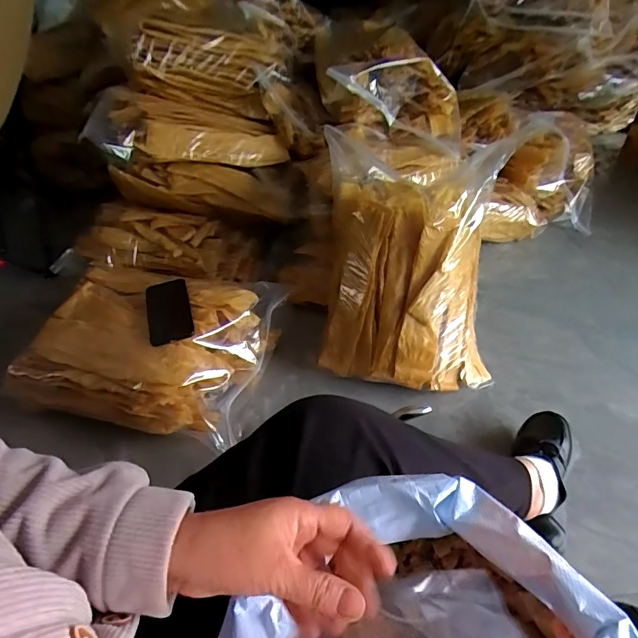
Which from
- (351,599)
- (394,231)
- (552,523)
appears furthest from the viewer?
(394,231)

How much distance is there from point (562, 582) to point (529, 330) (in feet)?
2.652

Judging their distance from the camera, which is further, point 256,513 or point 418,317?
point 418,317

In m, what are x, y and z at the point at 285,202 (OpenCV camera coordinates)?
(-0.089, -0.307, 1.194)

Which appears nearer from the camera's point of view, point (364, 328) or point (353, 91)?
point (364, 328)

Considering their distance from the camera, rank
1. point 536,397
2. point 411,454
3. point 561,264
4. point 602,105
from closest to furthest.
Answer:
point 411,454 < point 536,397 < point 561,264 < point 602,105

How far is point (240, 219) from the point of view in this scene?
1177 millimetres

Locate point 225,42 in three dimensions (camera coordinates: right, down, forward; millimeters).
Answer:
(-239, -704, 1148)

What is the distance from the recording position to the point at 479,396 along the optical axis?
90.4 centimetres

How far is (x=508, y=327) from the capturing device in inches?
41.39

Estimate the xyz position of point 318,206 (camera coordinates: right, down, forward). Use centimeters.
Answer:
(-0.1, -25.8, 103.6)

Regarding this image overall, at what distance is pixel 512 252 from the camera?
1262mm

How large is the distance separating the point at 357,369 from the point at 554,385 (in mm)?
416

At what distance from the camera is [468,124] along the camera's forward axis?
1262 millimetres

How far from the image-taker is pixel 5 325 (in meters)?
1.252

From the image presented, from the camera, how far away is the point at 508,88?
1735 millimetres

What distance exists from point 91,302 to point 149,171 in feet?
1.334

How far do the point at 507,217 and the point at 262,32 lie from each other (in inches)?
33.53

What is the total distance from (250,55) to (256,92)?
0.308 ft

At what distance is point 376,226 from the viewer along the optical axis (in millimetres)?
821

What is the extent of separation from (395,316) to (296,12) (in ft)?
3.365

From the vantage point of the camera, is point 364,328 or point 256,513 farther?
point 364,328

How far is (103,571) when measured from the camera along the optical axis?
0.887ft
